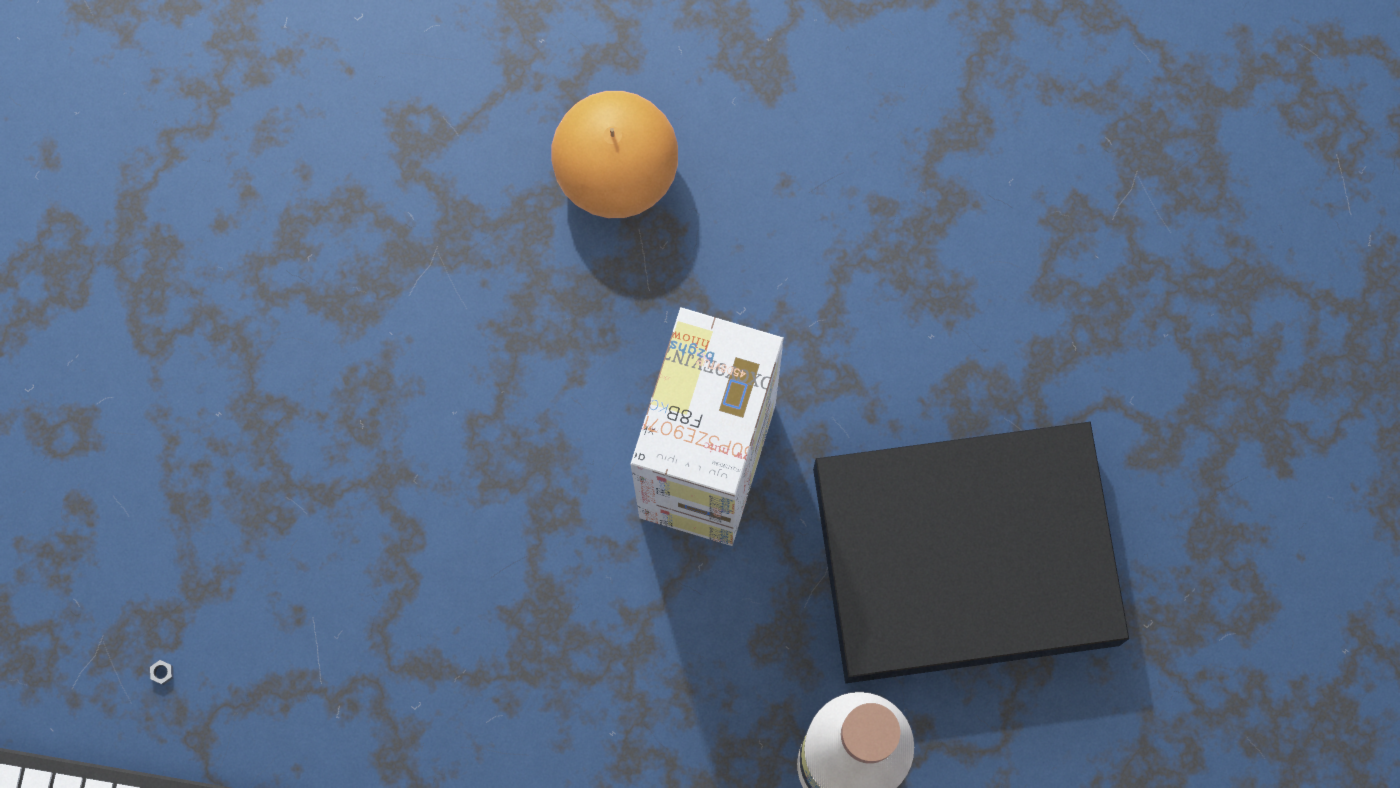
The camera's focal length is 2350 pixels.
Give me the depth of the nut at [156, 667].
Approximately 1.45 m.
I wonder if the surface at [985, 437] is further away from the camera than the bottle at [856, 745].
yes
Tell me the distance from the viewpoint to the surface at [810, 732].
The depth is 1.31 m.
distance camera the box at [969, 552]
The box at [969, 552] sits about 1.43 m away.
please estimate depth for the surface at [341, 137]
I'd estimate 1.54 m.
